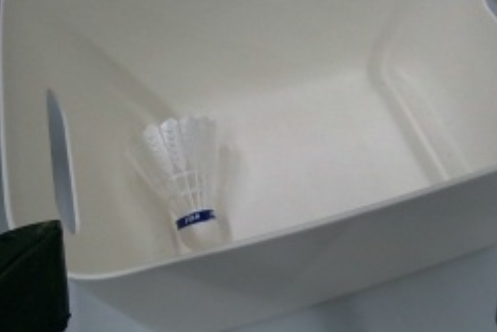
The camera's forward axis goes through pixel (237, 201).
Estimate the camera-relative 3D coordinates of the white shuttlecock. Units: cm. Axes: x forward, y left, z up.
29.7, 4.2, 3.3
